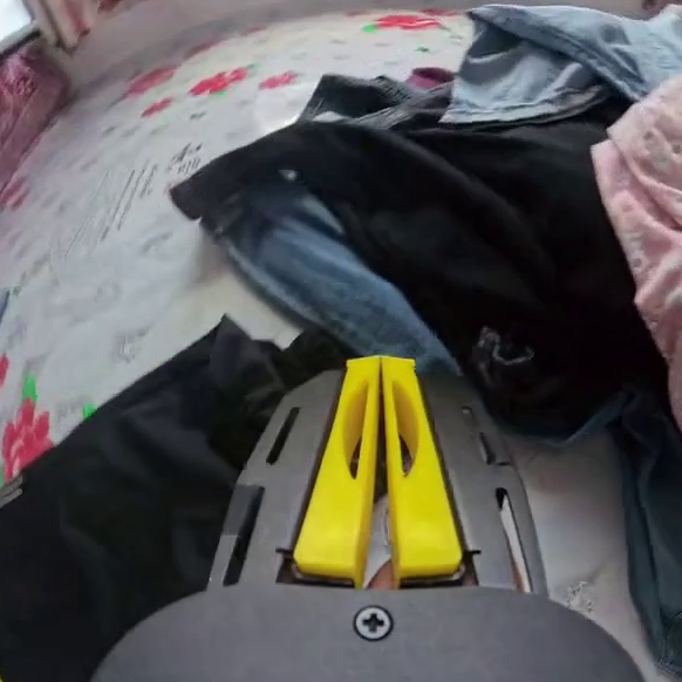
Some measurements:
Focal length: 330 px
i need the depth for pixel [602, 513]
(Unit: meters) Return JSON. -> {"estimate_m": 0.189}
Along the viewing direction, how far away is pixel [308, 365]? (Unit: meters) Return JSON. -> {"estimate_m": 0.260}
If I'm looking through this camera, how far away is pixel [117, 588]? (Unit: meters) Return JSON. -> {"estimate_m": 0.204}
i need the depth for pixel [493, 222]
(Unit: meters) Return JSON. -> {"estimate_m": 0.207}
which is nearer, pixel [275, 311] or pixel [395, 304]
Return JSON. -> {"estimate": "pixel [395, 304]"}
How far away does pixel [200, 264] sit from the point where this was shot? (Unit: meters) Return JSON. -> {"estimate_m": 0.350}
